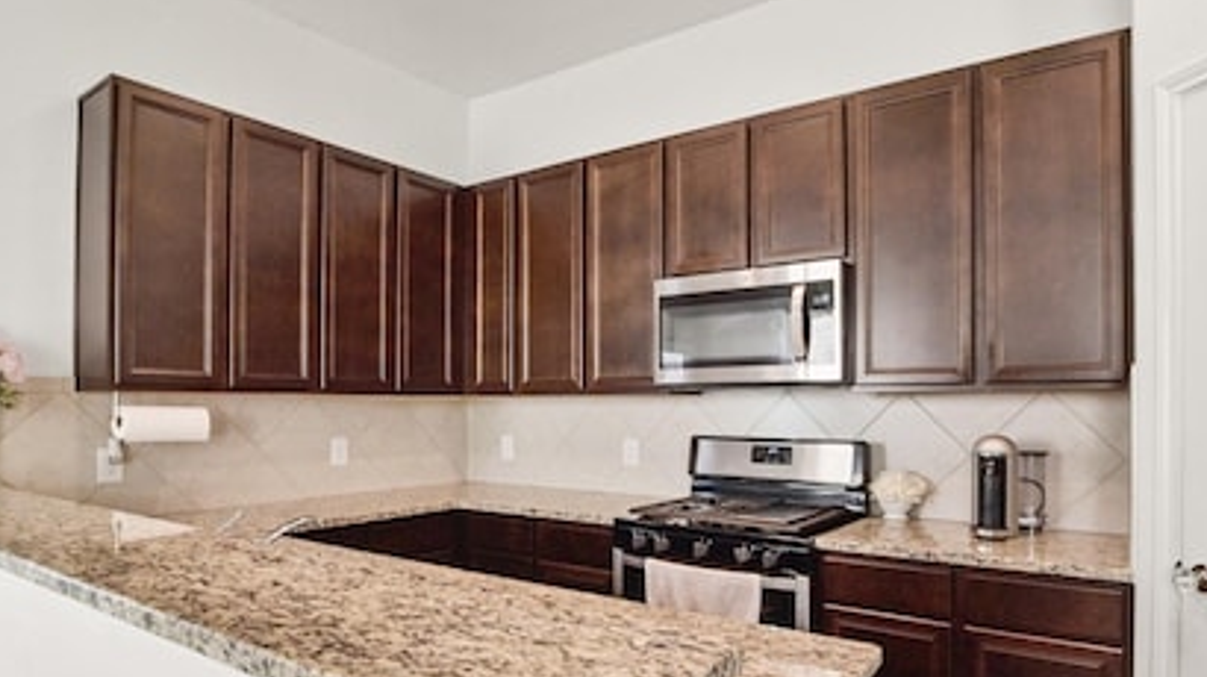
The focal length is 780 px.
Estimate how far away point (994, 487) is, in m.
2.365
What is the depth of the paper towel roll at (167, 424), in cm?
268.8
